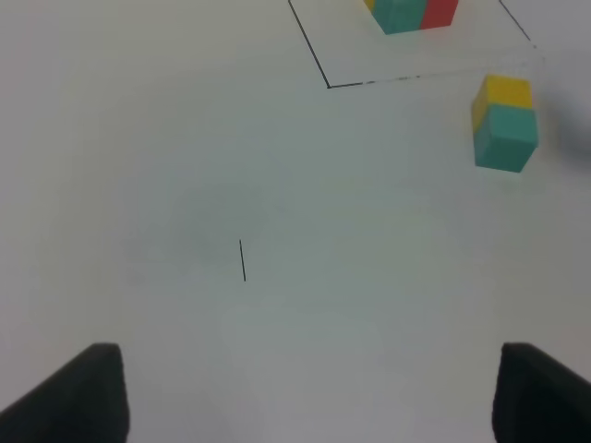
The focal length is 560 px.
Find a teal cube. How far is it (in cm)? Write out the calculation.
Position in the image: (505, 138)
Endpoints: (475, 133), (538, 142)
Span in pixels = sqrt((538 - 475)^2 + (142 - 133)^2) = 64 px
Actual span ≈ 5.5 cm
Distance from the camera = focal length * actual span / span in pixels = 560 * 5.5 / 64 = 48.1 cm
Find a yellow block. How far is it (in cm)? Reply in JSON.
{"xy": [500, 89], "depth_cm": 49.4}
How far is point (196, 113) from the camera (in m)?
0.504
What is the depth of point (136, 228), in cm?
42.7
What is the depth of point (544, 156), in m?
0.506
